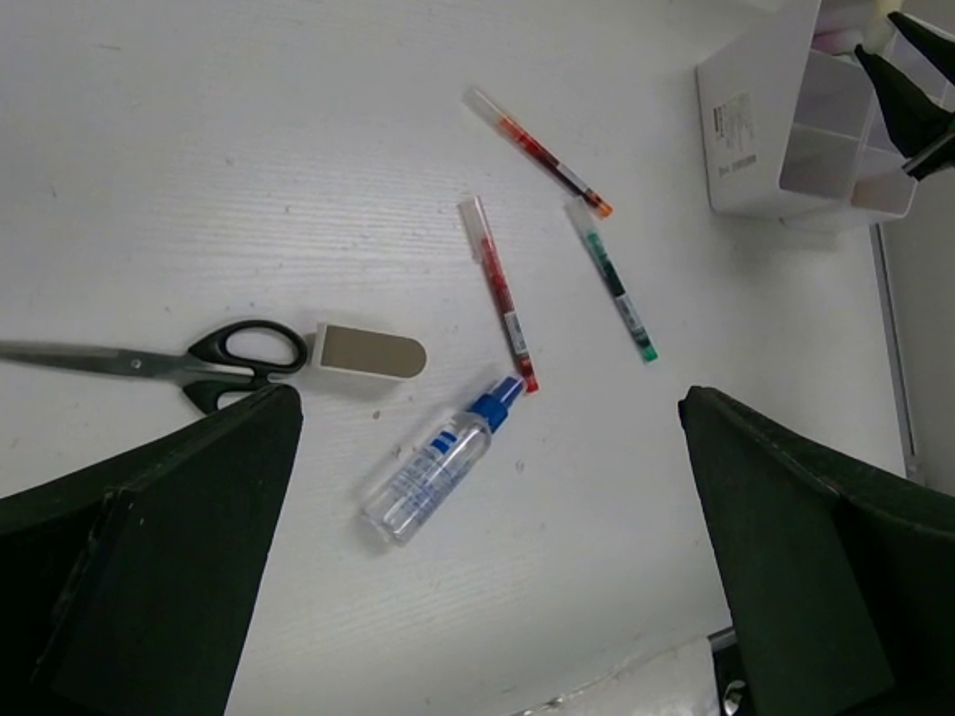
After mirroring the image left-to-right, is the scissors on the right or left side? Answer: right
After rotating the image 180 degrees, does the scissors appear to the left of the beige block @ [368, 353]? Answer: no
